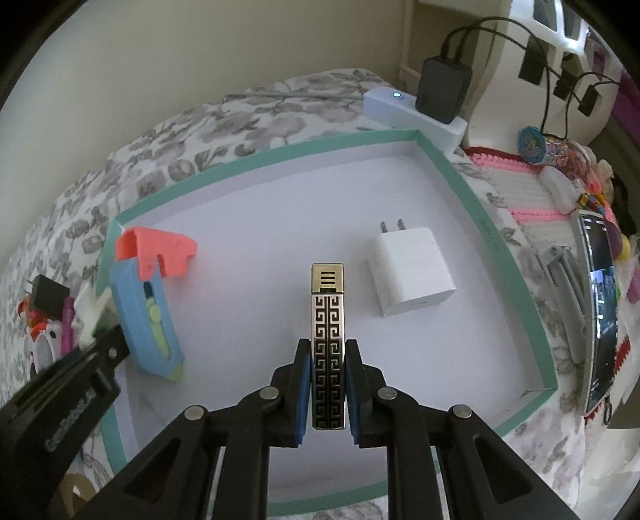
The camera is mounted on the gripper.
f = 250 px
**Question:** Which one is farther, camera-wise: the point at (369, 180) or the point at (489, 226)?
Options: the point at (489, 226) | the point at (369, 180)
**Answer:** the point at (369, 180)

**Question:** Compute the norm of the vector from the point at (151, 231) to the point at (359, 142).
Options: 90 millimeters | 168 millimeters
**Answer:** 168 millimeters

**Question:** Estimate the camera's range to the point at (151, 231).
Options: 234 millimeters | 113 millimeters
**Answer:** 113 millimeters

**Question:** Are the camera and the point at (471, 149) separated by more than 100 millimeters?
Options: Yes | No
**Answer:** Yes

**Question:** what's the real distance the point at (471, 149) to the point at (183, 287)
Options: 319 millimeters | 164 millimeters
**Answer:** 319 millimeters

**Question:** What's farther from the viewpoint: the point at (359, 142) or the point at (183, 287)?
Options: the point at (183, 287) | the point at (359, 142)
**Answer:** the point at (359, 142)

